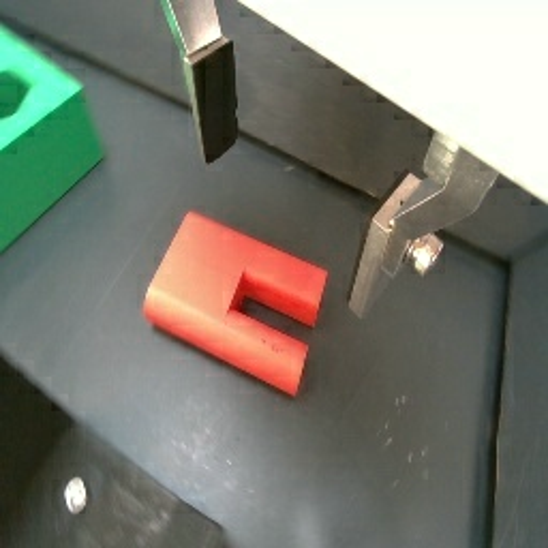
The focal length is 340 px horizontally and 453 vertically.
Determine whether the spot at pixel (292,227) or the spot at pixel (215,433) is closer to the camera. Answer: the spot at pixel (215,433)
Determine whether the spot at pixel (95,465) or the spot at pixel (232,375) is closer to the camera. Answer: the spot at pixel (95,465)
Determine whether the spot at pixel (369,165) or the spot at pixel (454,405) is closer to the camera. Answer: the spot at pixel (454,405)
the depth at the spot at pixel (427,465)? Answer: 7.4 in
